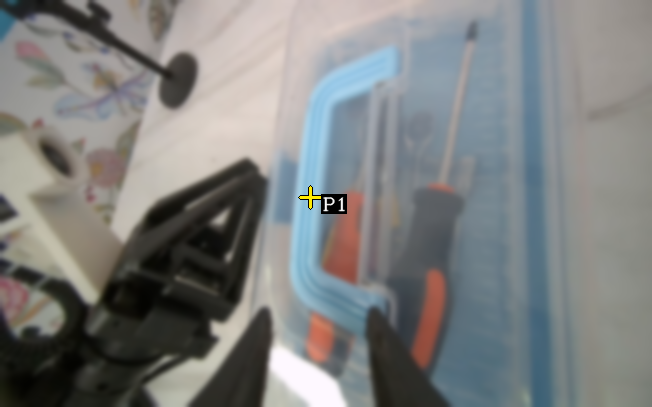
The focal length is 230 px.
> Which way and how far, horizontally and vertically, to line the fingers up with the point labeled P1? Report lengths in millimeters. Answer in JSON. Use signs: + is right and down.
{"right_mm": -3, "down_mm": -25}
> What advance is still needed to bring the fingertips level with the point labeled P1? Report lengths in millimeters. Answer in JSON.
{"answer_mm": 57}
